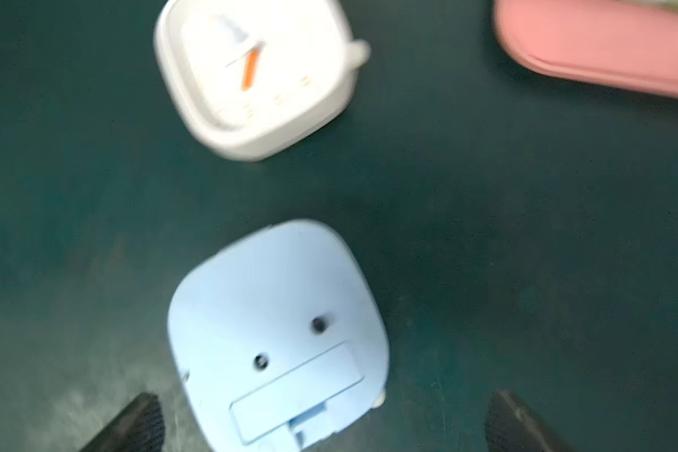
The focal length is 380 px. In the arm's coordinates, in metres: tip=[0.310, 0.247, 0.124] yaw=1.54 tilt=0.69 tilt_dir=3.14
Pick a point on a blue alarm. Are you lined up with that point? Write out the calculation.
Blue alarm: at (275, 332)
Where the gripper would land if lowered straight down: (320, 362)
Error right in the picture ≈ -0.020 m
Error up in the picture ≈ 0.012 m
Picture right, in the arm's axes = (cos(yaw), sin(yaw)) = (cos(1.54), sin(1.54)) = (0.031, 1.000)
Picture up, in the arm's axes = (-sin(yaw), cos(yaw)) = (-1.000, 0.031)
Move = error right * picture right + error up * picture up = -0.020 * (0.031, 1.000) + 0.012 * (-1.000, 0.031) = (-0.013, -0.020) m
Target = tip + move = (0.310, 0.247) + (-0.013, -0.020) = (0.297, 0.227) m
Distance to move = sqrt((-0.013)^2 + (-0.020)^2) = 0.024 m
Lined up (within 0.02 m)? 0.024 >= 0.02, so no
